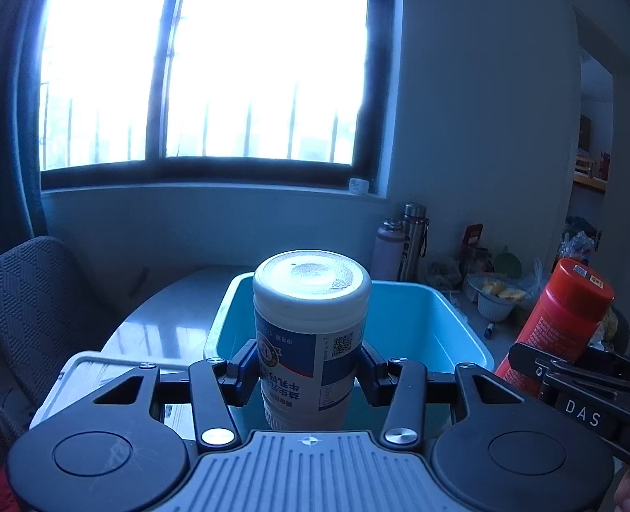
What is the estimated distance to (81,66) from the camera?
0.744 meters

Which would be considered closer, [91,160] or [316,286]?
[316,286]

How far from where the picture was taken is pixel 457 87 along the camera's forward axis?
0.765 metres

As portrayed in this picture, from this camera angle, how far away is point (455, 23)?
2.263 feet

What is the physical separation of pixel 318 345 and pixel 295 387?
23mm

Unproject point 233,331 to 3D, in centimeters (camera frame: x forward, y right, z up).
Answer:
(36.8, -10.0, -9.2)

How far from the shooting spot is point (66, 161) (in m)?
0.866

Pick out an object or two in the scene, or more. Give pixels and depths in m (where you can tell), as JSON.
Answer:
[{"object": "bright barred window", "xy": [207, 77]}, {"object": "turquoise plastic bin", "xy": [418, 317], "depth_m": 0.464}, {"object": "grey woven chair", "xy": [29, 305]}]

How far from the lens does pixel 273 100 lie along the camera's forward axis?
2.987 ft

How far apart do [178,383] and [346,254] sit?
2.756 feet

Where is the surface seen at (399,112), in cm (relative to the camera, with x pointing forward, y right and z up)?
(78.7, 23.7, 40.5)

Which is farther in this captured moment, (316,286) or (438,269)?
(438,269)

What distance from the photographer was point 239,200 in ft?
2.750

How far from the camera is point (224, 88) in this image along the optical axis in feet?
2.857

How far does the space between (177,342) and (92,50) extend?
110.4 cm

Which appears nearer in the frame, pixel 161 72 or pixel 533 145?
pixel 161 72

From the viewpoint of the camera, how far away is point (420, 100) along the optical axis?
0.777 meters

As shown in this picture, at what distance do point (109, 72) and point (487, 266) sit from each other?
1448 mm
